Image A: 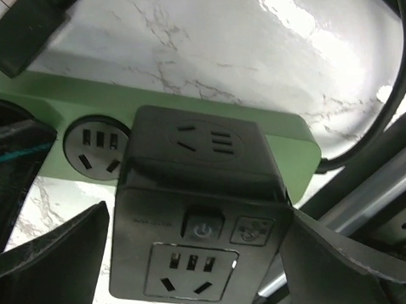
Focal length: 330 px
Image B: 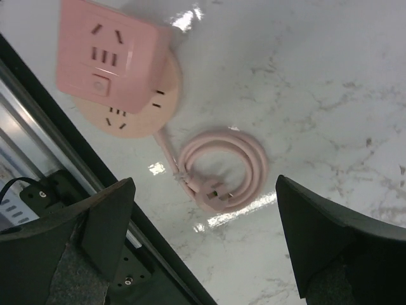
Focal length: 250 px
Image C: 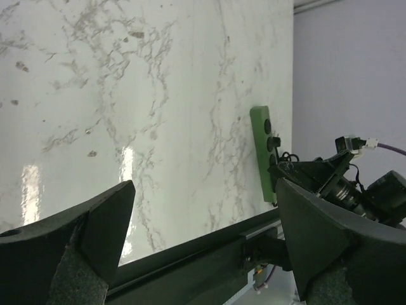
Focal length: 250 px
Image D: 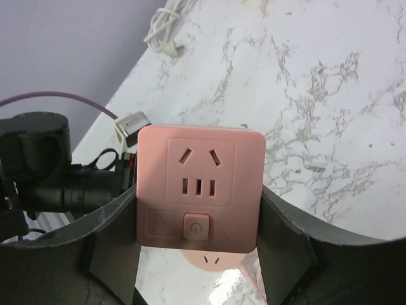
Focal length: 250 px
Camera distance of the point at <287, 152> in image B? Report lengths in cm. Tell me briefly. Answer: About 28.3 cm.
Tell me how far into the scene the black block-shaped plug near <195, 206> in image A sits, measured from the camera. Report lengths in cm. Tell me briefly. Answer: 10.6 cm or so.
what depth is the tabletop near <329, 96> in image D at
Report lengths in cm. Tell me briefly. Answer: Depth: 35.5 cm.
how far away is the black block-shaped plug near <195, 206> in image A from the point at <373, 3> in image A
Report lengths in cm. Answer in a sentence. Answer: They're about 13.2 cm apart.
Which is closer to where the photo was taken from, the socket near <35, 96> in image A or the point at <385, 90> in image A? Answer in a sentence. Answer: The nearer one is the socket near <35, 96> in image A.
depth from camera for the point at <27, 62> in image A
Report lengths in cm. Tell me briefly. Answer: About 13.1 cm from the camera.
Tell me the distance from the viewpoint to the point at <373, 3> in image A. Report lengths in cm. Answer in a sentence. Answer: I'd estimate 16.1 cm.
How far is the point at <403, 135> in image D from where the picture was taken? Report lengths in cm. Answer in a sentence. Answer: The point at <403, 135> in image D sits about 29.7 cm away.
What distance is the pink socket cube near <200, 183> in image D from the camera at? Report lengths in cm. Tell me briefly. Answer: Around 11.6 cm.
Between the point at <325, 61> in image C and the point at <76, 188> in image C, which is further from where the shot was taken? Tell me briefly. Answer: Probably the point at <325, 61> in image C.
